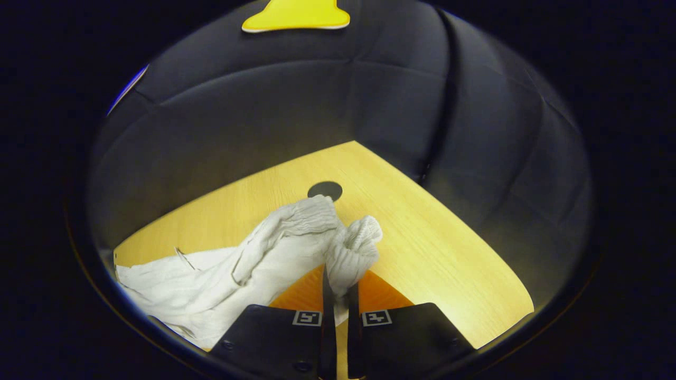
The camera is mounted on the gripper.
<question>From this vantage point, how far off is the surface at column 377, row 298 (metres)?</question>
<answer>Looks like 0.084 meters.</answer>
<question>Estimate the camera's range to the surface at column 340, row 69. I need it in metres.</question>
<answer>About 0.227 meters.</answer>
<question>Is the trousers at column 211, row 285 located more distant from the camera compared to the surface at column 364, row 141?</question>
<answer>no</answer>
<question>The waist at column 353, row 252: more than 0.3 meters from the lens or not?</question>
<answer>no</answer>
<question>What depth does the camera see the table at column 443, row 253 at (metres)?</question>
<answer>Estimated at 0.162 meters.</answer>
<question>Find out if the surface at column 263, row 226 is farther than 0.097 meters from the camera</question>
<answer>yes</answer>
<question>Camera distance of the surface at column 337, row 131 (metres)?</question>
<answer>Around 0.346 meters.</answer>
